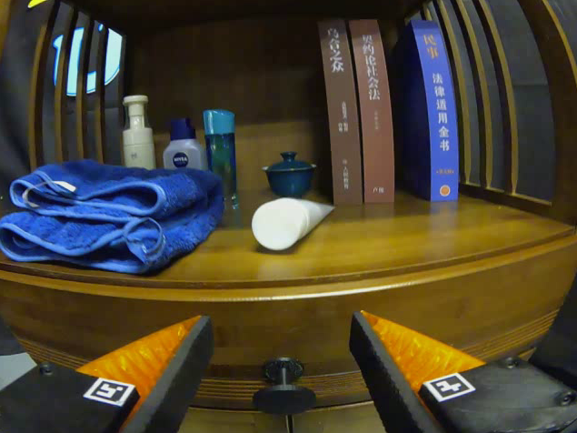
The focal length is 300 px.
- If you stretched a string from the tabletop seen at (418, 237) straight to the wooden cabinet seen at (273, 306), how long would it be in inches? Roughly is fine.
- Roughly 5 inches in a straight line.
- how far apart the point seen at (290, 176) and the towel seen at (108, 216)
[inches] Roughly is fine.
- The distance is about 10 inches.
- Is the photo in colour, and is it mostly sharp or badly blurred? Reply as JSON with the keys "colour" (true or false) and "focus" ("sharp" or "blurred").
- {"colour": true, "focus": "sharp"}
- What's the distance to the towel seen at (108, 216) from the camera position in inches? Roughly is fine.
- 7 inches.
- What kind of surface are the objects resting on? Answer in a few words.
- A shiny brown wooden shelf
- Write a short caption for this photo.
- Gripper facing a shelf of household items
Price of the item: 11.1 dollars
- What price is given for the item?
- The price given is 11.1 dollars.
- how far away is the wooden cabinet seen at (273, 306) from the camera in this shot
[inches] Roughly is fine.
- I'd say 6 inches.
